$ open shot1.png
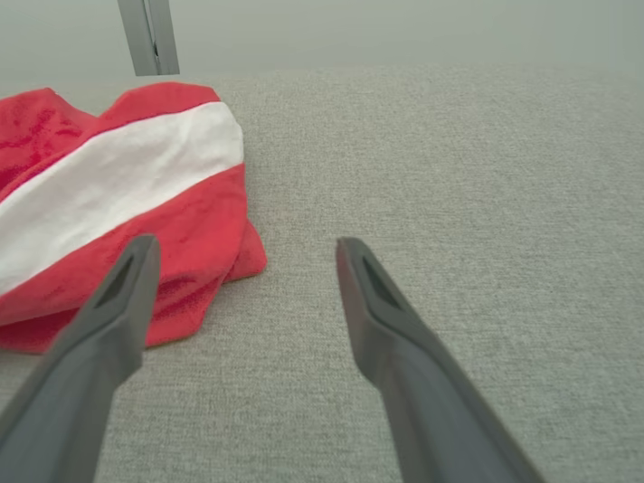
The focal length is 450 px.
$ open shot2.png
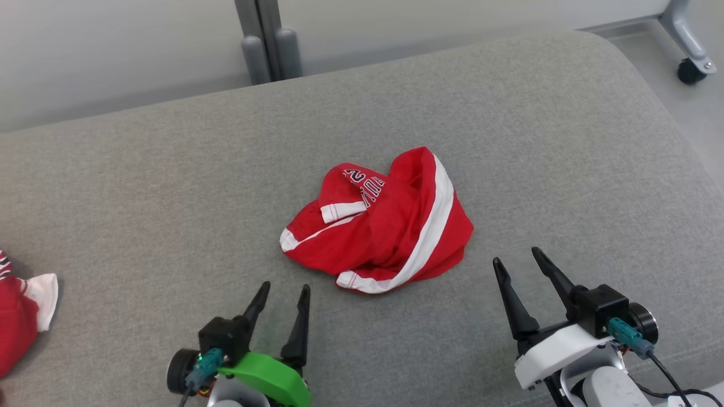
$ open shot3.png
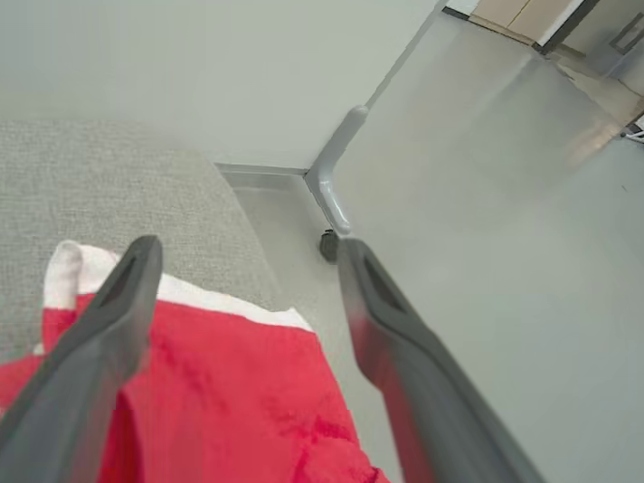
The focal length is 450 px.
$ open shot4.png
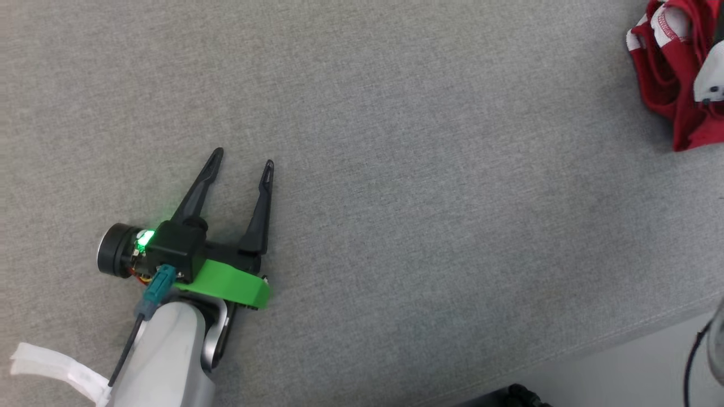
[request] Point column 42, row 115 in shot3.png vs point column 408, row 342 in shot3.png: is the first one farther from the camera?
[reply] Yes.
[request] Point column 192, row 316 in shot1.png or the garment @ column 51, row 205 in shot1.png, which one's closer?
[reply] It's the garment @ column 51, row 205 in shot1.png.
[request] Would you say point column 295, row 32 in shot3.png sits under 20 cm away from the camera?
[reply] No.
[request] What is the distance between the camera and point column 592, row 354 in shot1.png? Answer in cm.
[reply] Its depth is about 19.7 cm.
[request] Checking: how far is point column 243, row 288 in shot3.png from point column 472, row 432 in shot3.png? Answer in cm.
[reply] About 19.8 cm apart.
